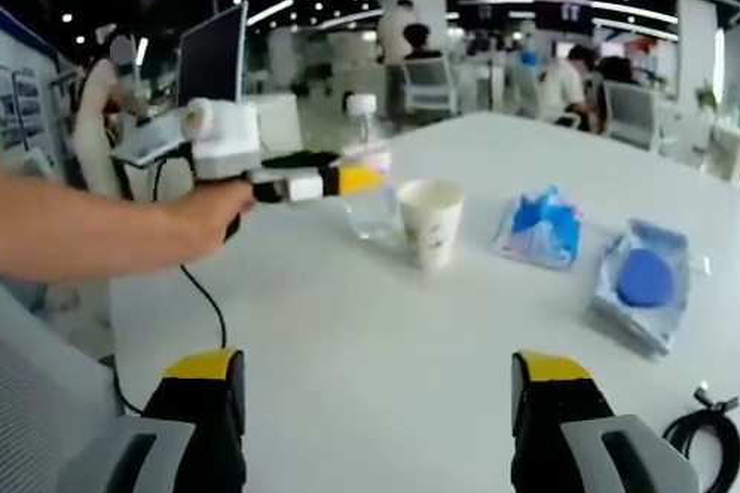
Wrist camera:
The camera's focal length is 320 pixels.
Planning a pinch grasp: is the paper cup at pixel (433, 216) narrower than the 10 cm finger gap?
Yes.
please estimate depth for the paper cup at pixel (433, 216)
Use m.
About 0.302 m from the camera.
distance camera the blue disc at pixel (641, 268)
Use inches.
Approximately 10.7 in.
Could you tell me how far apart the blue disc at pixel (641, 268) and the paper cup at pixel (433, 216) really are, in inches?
Around 10.5 in.
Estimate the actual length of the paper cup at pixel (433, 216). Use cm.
It measures roughly 10.0 cm.
